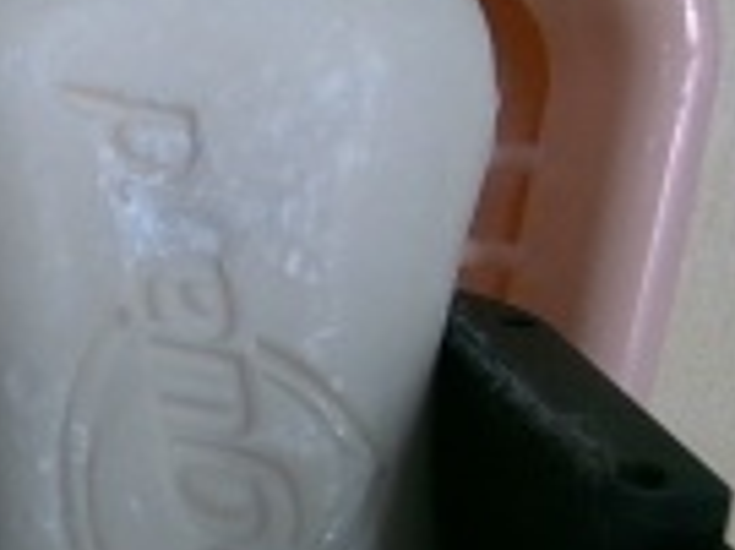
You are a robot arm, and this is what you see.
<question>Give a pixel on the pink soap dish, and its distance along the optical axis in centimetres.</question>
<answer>(656,2), 11 cm</answer>
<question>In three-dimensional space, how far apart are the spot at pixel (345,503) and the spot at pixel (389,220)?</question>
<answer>2 cm</answer>
